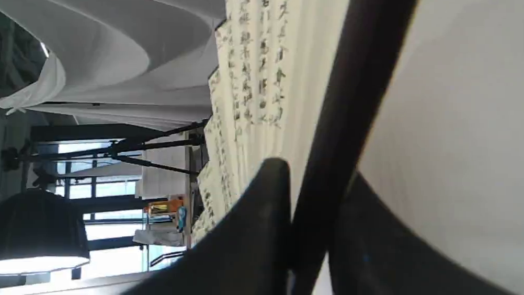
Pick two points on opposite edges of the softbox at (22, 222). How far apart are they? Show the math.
Physical size ≈ 57.1 cm
Edge pixels: (18, 193), (31, 274)
Size in pixels = √((31 − 18)² + (274 − 193)²) = 82 px
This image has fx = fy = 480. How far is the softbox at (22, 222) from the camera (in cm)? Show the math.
Distance from the camera = focal length × physical size ÷ size in pixels = 480 × 57.1 ÷ 82 = 334.2 cm
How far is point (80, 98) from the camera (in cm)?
254.2
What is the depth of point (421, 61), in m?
0.329
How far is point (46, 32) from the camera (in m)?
1.875
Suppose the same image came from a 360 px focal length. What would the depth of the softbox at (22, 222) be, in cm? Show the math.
Distance from the camera = focal length × physical size ÷ size in pixels = 360 × 57.1 ÷ 82 = 250.7 cm
